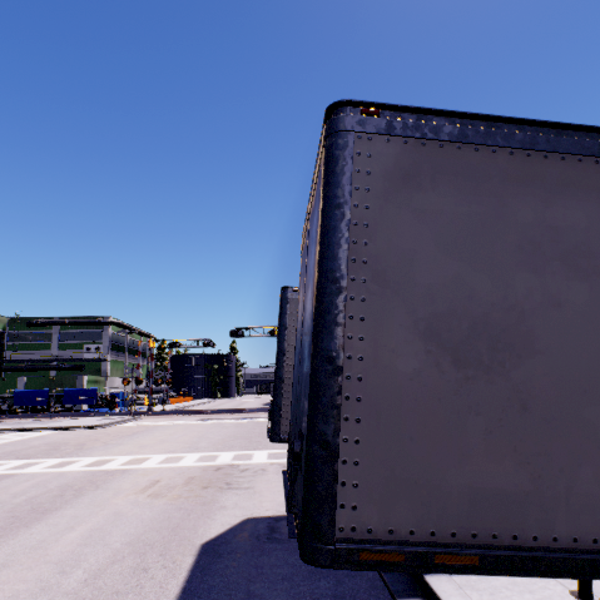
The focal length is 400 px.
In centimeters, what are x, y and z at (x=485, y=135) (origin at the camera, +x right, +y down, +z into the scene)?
(124, -109, 274)

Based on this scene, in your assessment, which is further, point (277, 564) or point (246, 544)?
point (246, 544)

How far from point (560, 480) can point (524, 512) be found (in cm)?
30

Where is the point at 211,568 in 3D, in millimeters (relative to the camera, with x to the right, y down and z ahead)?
(-1377, 4188, 6018)

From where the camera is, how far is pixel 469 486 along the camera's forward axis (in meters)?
2.25

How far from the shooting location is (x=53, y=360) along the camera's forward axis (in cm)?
6166

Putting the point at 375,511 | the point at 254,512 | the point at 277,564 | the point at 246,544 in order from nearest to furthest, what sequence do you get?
1. the point at 375,511
2. the point at 277,564
3. the point at 246,544
4. the point at 254,512

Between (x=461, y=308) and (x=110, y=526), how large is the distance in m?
8.75

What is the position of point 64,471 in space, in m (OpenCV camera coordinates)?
(-8.36, 6.13, 13.98)

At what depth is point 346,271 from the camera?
249cm

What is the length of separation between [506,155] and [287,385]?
5367mm

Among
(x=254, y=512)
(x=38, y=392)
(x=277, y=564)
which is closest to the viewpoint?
(x=277, y=564)

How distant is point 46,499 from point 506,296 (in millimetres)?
12371

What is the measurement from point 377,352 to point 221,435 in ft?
76.2

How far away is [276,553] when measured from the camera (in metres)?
6.50

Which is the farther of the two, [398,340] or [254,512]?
[254,512]

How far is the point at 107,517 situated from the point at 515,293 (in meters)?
9.62

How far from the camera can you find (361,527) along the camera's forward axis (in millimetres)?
2169

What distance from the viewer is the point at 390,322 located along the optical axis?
2.44 metres

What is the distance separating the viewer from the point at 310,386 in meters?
2.45

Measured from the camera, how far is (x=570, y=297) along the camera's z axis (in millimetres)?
2545

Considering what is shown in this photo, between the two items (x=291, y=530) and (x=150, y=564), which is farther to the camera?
(x=150, y=564)

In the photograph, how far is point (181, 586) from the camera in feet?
17.9
